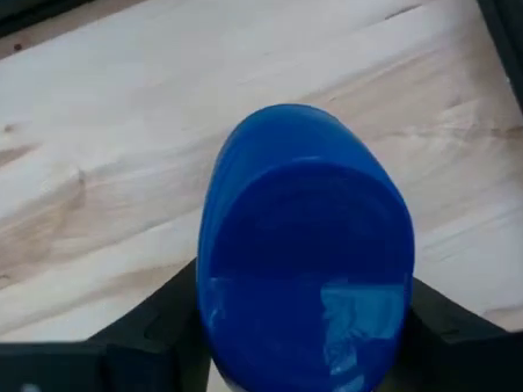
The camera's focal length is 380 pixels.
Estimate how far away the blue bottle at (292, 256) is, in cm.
7.2
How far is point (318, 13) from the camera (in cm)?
15.5
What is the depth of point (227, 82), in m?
0.156
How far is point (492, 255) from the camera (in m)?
0.154
